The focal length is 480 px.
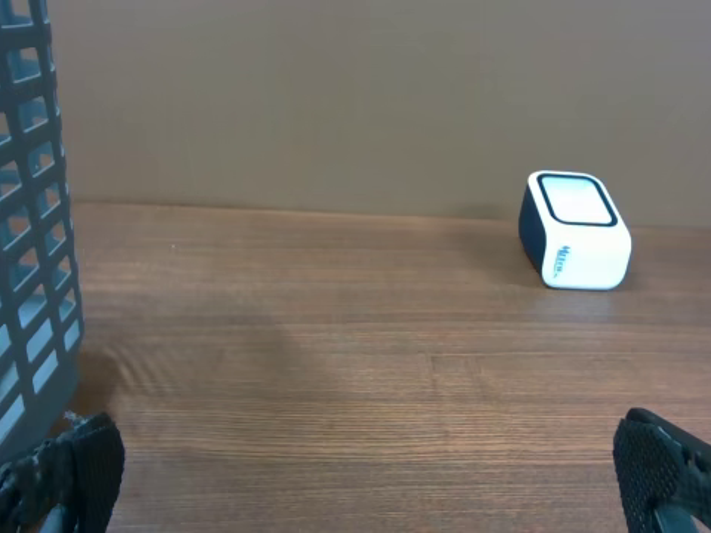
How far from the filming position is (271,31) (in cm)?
53.0

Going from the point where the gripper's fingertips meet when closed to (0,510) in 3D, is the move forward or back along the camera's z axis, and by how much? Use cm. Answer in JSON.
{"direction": "back", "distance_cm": 2.9}

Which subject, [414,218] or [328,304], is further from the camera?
[414,218]

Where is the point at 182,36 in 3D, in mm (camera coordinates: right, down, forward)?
(-189, -253, 532)

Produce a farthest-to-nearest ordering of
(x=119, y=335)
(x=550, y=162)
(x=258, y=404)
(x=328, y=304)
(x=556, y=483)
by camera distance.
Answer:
(x=550, y=162)
(x=328, y=304)
(x=119, y=335)
(x=258, y=404)
(x=556, y=483)

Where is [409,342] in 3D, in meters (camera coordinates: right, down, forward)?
(0.046, 0.064, 0.404)

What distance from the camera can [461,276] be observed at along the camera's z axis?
507 mm

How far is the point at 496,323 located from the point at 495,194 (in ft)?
0.83

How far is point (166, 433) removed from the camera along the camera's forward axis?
311 mm

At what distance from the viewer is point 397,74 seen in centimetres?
55.4

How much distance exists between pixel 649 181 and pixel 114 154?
0.69 m

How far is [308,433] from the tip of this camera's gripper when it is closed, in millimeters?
236

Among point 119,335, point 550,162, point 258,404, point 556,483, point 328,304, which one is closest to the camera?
point 556,483

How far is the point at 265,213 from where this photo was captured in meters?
0.62

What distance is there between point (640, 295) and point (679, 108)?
26.3 centimetres

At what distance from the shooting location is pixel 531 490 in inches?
11.19

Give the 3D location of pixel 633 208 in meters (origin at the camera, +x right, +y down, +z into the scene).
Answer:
(0.381, -0.080, 0.643)

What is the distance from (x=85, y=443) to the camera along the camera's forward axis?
0.274 ft

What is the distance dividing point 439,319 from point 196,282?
23.4 centimetres

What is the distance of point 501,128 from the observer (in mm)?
587

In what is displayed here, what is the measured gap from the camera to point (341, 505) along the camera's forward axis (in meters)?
0.27

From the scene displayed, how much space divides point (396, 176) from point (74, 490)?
0.57 m

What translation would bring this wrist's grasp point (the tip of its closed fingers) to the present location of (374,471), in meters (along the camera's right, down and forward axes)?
(0.009, 0.091, 0.197)

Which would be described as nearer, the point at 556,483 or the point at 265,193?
the point at 556,483

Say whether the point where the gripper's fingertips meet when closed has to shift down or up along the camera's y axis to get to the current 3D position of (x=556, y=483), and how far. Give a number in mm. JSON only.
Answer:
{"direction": "down", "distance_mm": 99}

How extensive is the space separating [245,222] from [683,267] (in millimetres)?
526
